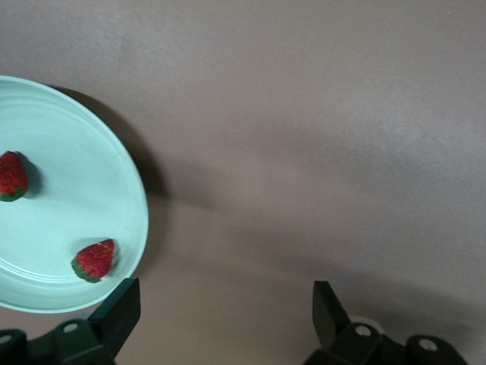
If the pale green plate near column 85, row 198 gets towed away from the middle of the image, which side goes last, right or left?

Right.

Which side border of the image, right or left, has more space between it and the red strawberry near column 14, row 184?

Right.

